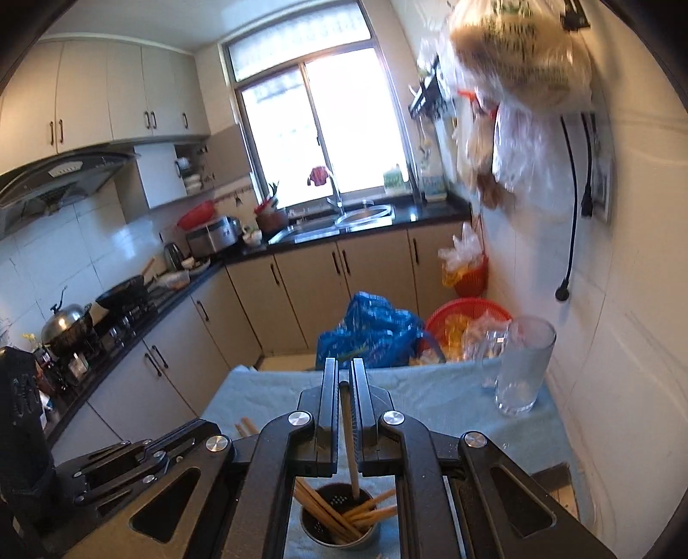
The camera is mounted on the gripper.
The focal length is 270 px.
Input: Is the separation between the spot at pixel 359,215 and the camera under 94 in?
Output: Yes.
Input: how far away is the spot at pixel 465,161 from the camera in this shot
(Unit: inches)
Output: About 29.8 in.
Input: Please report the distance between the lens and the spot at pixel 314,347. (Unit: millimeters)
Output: About 1708 mm.
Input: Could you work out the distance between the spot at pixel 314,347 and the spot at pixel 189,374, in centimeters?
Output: About 82.9 cm.
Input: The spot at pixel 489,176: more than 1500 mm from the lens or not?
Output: No.
